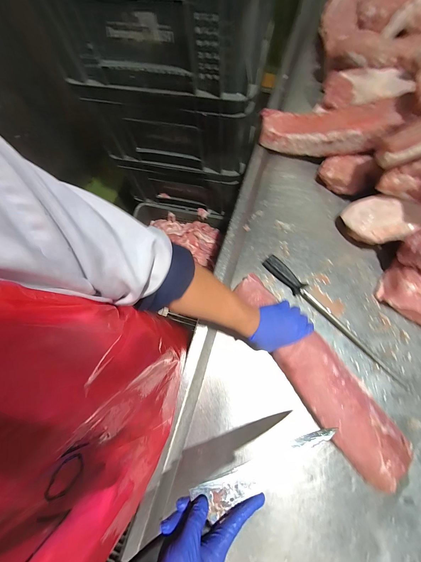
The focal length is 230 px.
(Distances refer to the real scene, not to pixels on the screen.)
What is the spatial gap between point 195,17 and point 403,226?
0.618 metres

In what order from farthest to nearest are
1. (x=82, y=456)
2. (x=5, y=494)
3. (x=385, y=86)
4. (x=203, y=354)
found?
(x=385, y=86)
(x=203, y=354)
(x=82, y=456)
(x=5, y=494)

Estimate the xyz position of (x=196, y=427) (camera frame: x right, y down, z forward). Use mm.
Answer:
(-29, 313, 491)

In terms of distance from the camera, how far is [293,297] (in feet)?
1.899

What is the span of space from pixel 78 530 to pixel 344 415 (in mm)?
449

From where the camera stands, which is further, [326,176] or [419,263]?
[326,176]

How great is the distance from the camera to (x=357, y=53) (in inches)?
27.48

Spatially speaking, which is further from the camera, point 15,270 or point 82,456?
point 82,456

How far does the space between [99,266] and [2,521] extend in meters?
0.201

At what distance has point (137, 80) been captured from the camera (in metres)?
0.574

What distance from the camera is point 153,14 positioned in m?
0.455

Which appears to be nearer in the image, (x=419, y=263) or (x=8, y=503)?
(x=8, y=503)

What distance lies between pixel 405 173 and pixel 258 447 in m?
0.681

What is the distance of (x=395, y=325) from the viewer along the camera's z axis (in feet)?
1.789

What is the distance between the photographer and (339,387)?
45.5 centimetres

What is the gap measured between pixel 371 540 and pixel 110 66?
114.8cm

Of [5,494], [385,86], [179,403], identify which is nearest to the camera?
[5,494]

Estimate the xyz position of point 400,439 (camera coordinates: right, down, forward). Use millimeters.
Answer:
(358, 300, 432)

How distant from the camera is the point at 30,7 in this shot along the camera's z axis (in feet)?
1.613

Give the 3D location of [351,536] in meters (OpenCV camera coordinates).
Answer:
(0.262, 0.476, 0.427)

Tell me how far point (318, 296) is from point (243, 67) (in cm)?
54.7

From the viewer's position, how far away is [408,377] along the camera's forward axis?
50.5cm

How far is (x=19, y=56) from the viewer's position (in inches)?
24.00
